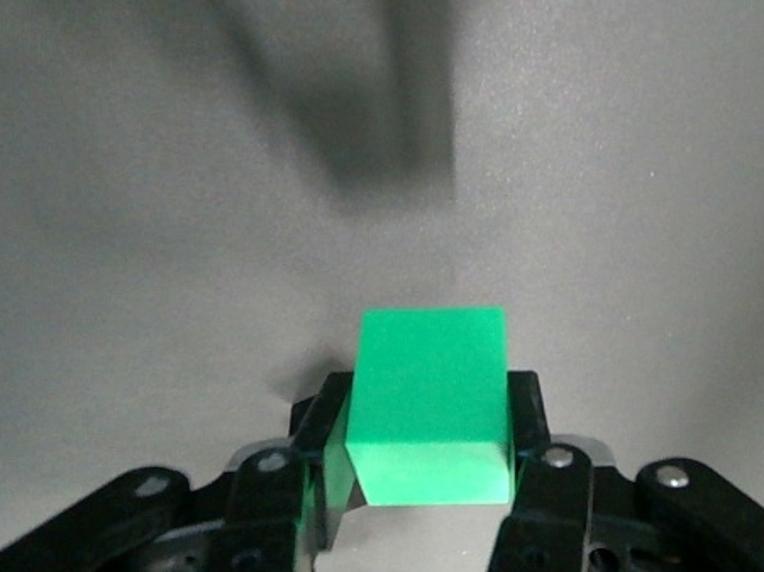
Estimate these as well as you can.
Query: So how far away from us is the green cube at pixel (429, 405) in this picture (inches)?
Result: around 5.5in
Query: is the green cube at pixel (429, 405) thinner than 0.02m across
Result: no
